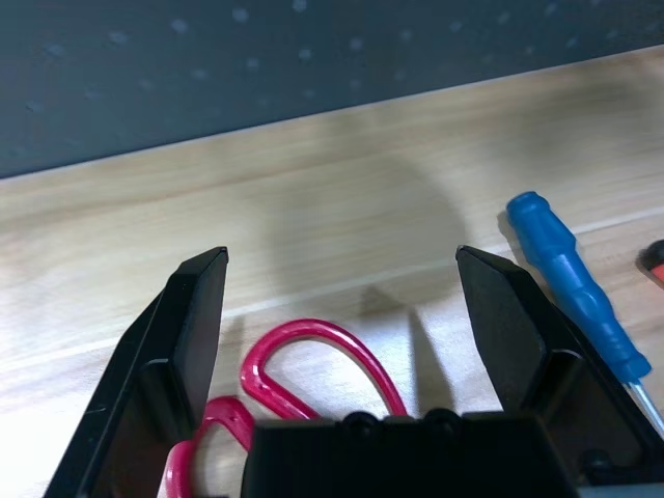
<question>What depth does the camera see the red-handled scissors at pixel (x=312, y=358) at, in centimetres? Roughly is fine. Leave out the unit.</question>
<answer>17</answer>
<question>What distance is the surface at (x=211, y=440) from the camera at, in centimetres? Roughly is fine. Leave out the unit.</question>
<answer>16</answer>
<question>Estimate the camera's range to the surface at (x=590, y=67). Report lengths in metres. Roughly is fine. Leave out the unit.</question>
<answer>0.23</answer>
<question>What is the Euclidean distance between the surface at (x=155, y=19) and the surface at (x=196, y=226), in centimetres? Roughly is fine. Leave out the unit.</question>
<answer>9</answer>
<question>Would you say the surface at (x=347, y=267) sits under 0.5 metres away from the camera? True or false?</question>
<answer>True</answer>
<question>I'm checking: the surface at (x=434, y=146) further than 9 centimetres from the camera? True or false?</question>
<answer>True</answer>
